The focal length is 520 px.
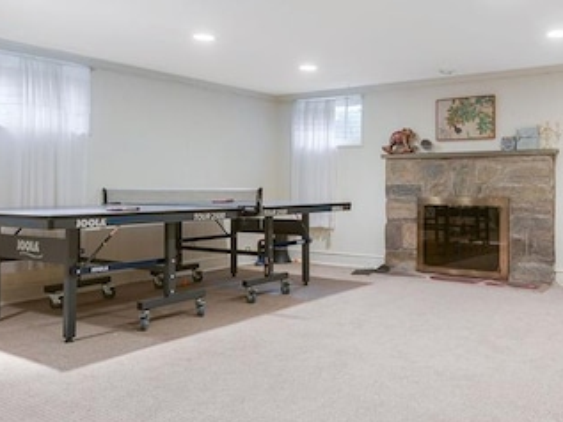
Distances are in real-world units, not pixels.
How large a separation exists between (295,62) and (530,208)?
2.84m

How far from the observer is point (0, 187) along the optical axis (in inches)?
192

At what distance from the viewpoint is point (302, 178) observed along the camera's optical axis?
278 inches

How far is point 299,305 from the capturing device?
4.43m

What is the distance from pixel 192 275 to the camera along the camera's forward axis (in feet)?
18.1

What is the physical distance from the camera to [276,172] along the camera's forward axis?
7.48 metres

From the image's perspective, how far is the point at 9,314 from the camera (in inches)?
180

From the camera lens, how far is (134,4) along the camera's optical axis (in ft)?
12.1

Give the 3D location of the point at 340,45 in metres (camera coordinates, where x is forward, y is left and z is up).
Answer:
(4.55, -0.54, 1.47)

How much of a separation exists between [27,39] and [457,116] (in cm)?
418

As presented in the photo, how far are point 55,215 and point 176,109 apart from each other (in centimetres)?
307

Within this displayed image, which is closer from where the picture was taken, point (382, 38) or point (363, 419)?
point (363, 419)

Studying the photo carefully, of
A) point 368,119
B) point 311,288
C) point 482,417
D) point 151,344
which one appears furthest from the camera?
point 368,119

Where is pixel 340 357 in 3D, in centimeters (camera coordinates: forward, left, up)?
(305, -36, -85)

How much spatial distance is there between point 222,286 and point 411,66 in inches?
113

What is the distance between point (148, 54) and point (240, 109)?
194cm

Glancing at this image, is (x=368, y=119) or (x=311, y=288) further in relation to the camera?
(x=368, y=119)

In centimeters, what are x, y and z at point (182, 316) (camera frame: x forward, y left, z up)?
(424, 72, -80)

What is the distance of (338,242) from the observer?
22.4 ft

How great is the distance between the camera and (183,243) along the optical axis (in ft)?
19.9

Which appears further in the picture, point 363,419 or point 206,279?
point 206,279

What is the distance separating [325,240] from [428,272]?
160 cm

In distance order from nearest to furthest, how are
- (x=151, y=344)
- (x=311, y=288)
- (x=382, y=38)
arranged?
(x=151, y=344)
(x=382, y=38)
(x=311, y=288)
